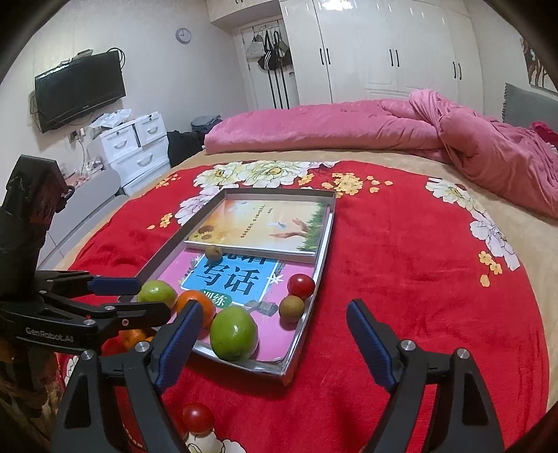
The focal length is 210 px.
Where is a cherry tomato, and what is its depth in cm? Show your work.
Pixel: (301, 286)
Endpoints: (288, 280), (313, 291)
Apparent size = sqrt((313 - 288)^2 + (291 - 280)^2) = 27 px
Actual size ≈ 2.8 cm
Depth = focal length * actual size / apparent size = 210 * 2.8 / 27 = 21.8 cm
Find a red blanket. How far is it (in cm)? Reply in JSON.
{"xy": [415, 247], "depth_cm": 24.1}
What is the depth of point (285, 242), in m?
0.286
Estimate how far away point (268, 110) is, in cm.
83.5
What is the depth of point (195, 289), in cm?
25.5
